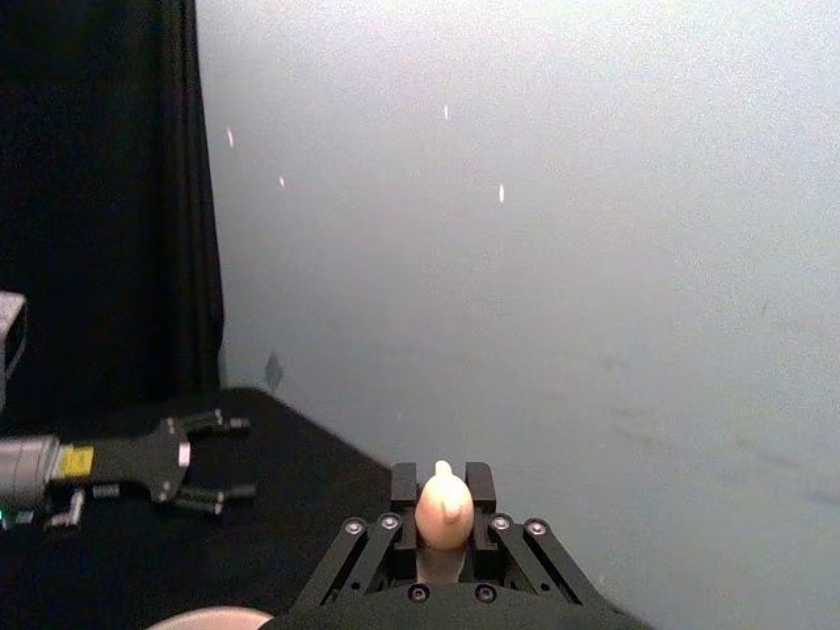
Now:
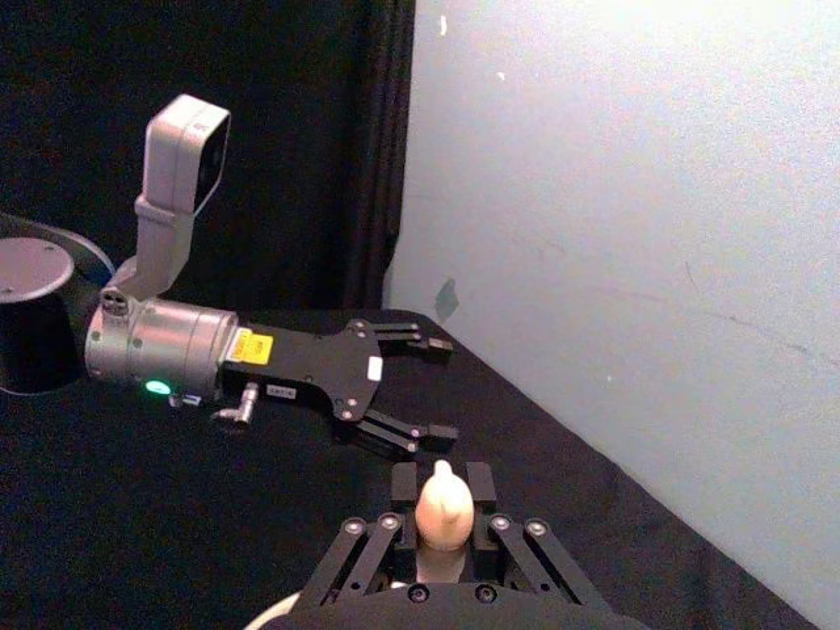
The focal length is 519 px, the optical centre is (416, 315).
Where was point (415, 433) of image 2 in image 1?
[220, 498]
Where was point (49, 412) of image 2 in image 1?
out of view
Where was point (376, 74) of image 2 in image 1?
[176, 181]
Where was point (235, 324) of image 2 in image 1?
[57, 445]
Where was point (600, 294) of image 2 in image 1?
[380, 352]
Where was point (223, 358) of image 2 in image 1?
[49, 476]
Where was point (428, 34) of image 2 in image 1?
[219, 145]
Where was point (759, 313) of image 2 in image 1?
[471, 352]
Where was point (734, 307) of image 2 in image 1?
[457, 350]
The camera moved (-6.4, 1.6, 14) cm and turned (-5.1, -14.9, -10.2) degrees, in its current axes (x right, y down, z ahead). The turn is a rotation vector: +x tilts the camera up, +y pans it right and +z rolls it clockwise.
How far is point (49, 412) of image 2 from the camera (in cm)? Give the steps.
In image 1: out of view, so can't triangulate
Depth ≈ 46.4 cm
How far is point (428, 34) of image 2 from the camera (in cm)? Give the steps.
In image 1: (219, 145)
Lens distortion: small
With the camera's turn undone = (219, 145) rotated by (5.1, 14.9, 10.2) degrees = (394, 83)
Parallax in y = 83 - 34 = 49 px
Pixels from centre = 83 - 315 = -232 px
Depth = (focal length * move down - pixels from centre * move ahead) / parallax = (519 * 1.6 - (-232) * 14) / 49 = (830.4 - (-3248)) / 49 = 4078.4 / 49 = 83.2 cm
